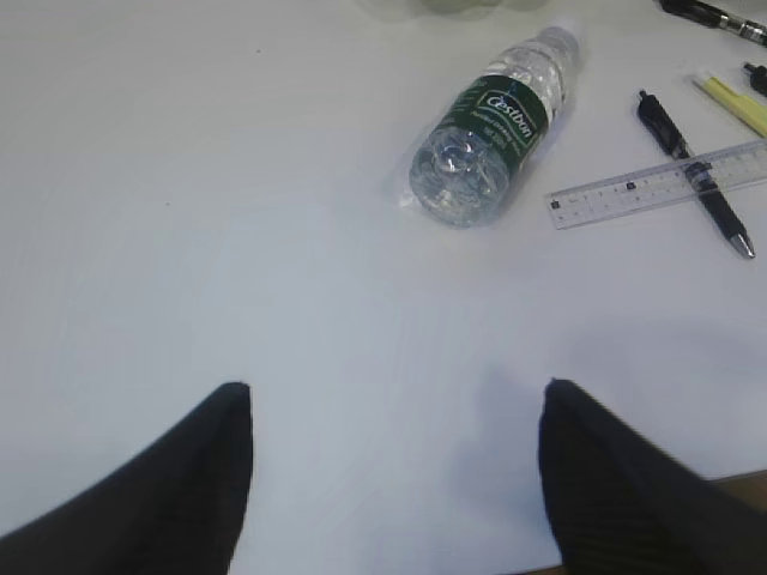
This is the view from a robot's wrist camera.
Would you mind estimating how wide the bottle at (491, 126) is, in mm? about 63mm
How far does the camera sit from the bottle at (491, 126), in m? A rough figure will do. about 0.36m
